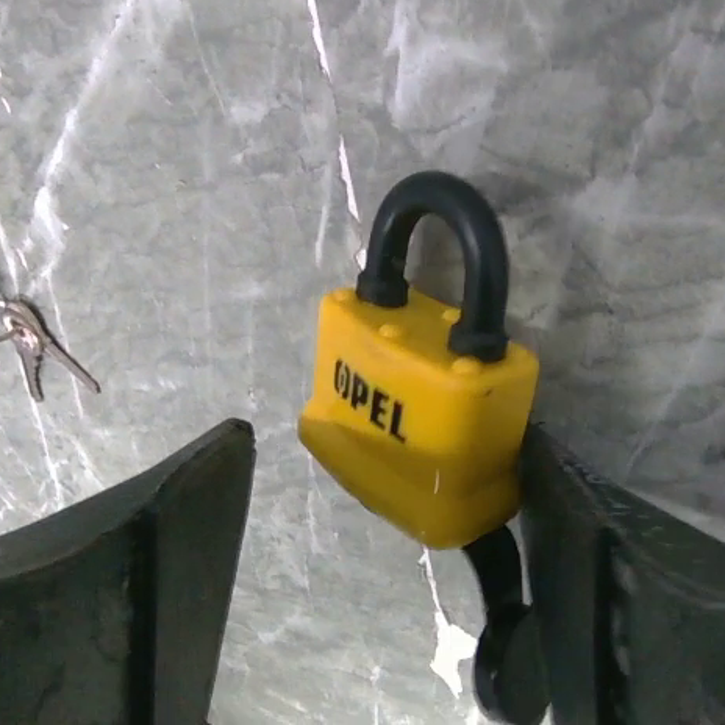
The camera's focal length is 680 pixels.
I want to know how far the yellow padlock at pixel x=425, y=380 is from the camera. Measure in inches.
4.6 in.

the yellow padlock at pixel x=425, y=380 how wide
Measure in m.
0.043 m.

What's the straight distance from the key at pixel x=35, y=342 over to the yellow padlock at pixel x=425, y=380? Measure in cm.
18.1 cm.

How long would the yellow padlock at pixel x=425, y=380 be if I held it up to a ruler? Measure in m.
0.065 m.

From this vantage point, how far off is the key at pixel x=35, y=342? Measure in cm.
23.6 cm.

